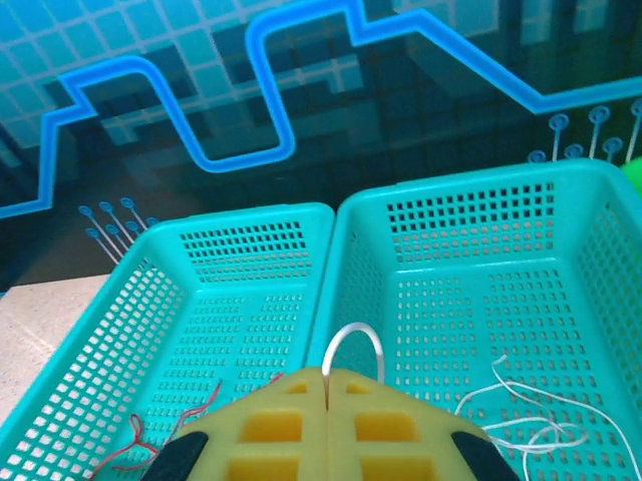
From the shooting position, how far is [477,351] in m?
0.372

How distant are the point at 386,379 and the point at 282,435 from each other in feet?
1.073

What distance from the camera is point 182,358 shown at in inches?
18.40

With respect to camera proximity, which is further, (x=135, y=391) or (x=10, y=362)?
(x=10, y=362)

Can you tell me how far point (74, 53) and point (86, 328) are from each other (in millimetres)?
290

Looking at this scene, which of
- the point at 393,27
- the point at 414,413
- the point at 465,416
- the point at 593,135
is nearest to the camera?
the point at 414,413

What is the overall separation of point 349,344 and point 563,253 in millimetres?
249

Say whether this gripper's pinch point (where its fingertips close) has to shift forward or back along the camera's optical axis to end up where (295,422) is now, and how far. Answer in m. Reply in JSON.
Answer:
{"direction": "back", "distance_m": 0.023}

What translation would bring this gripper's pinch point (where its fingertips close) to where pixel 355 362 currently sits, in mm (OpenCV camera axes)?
(28, 71, 260)

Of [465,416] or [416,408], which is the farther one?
[465,416]

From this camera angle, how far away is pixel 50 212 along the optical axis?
571mm

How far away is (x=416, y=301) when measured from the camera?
0.435 m

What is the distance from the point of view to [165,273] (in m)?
0.510

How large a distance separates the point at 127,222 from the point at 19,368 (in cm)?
24.7

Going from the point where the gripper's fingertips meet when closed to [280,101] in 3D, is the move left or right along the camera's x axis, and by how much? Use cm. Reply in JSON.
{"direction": "left", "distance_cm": 4.7}

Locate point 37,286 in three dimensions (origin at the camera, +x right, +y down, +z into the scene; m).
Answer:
(-0.499, 0.073, 0.681)

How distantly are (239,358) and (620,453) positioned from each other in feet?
1.155

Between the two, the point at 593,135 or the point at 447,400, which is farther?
the point at 593,135

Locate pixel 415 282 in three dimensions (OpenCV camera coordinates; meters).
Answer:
(0.108, 0.044, 0.457)

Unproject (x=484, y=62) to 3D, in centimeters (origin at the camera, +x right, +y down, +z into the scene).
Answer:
(15.5, -17.4, 37.3)

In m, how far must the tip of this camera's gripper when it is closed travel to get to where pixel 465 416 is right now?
0.292

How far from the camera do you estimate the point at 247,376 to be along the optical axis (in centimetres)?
42.6

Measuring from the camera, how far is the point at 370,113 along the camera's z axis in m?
0.421

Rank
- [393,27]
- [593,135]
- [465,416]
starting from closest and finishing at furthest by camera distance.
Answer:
[465,416]
[393,27]
[593,135]

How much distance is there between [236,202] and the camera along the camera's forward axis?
1.716 ft

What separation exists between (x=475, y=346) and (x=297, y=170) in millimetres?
278

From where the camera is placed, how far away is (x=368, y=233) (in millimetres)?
443
